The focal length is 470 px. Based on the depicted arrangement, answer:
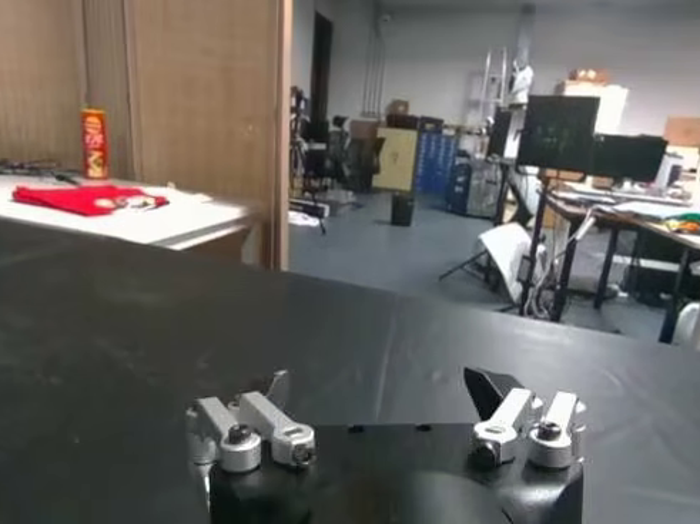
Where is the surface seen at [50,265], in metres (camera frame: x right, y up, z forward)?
(-0.420, -0.005, 0.661)

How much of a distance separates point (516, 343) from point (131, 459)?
411 mm

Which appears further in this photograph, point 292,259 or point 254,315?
point 292,259

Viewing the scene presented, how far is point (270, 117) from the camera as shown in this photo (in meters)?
1.551

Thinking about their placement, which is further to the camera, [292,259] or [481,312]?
[292,259]

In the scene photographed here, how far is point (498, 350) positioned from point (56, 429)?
42.0 cm

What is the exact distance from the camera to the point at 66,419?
0.350 metres

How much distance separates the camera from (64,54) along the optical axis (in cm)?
179.0

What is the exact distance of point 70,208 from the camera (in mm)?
980

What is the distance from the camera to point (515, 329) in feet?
1.907

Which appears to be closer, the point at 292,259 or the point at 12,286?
the point at 12,286

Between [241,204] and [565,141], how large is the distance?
1.489 meters

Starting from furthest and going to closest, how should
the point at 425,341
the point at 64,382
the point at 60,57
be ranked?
the point at 60,57, the point at 425,341, the point at 64,382

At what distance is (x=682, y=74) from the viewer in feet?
20.101

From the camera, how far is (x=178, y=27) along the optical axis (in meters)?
1.485

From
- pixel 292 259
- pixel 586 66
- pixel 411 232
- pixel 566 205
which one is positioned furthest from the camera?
pixel 586 66

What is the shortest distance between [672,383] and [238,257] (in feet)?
3.689

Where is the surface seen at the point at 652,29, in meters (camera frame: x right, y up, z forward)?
(3.988, 3.070, 6.126)

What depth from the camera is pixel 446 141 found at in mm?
7111

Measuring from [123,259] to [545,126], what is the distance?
6.398 feet

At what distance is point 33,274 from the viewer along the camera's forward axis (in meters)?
0.625

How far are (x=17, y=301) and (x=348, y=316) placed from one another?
0.384 m

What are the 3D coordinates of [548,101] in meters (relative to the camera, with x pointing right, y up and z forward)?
(0.888, 0.717, 2.092)
